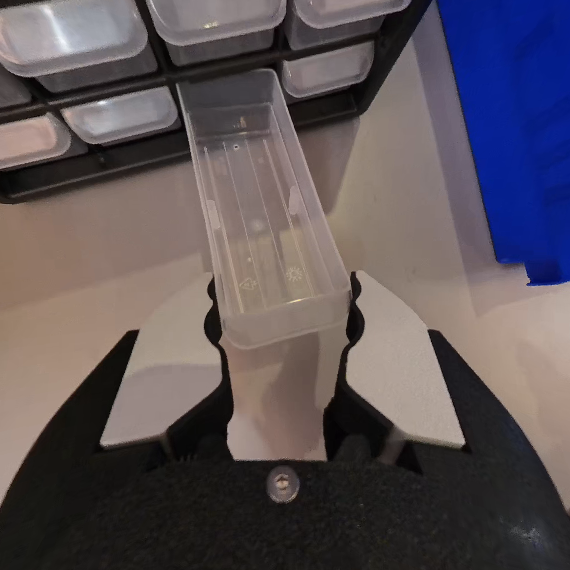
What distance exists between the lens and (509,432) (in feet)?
0.195

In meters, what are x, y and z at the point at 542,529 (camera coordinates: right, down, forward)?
(0.044, 0.042, 0.045)

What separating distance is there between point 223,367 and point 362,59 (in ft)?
0.627

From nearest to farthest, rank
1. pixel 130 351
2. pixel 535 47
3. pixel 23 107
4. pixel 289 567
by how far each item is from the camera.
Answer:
pixel 289 567
pixel 130 351
pixel 23 107
pixel 535 47

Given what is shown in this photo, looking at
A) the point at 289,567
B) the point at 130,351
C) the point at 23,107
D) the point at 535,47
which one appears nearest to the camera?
the point at 289,567

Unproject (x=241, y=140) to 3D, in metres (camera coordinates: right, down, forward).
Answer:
(-0.028, -0.092, 0.181)

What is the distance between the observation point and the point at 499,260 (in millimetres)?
226

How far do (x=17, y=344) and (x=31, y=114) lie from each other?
0.148 meters

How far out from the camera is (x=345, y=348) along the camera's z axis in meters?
0.083

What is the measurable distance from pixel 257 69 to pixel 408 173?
0.139 metres

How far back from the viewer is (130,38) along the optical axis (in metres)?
0.111

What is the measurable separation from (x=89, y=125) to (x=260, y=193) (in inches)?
3.77

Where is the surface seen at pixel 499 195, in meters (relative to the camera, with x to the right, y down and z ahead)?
(0.168, -0.069, 0.214)

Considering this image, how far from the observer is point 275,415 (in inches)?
8.06

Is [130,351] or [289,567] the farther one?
[130,351]

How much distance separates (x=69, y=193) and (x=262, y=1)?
0.173 m

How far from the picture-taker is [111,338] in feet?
0.643

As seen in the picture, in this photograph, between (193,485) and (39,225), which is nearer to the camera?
(193,485)

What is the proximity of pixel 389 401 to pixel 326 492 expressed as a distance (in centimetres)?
2.8

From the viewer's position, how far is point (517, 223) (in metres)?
0.203

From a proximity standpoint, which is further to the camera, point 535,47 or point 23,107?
point 535,47

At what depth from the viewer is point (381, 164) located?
0.737 feet

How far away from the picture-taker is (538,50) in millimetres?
166
